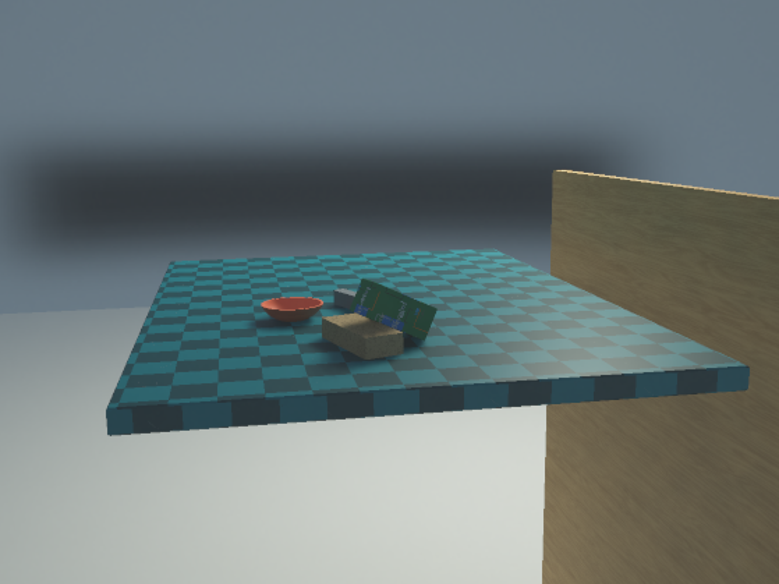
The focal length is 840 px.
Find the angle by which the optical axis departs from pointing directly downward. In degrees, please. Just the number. 79
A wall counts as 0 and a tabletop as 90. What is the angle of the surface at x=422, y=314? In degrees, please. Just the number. 0
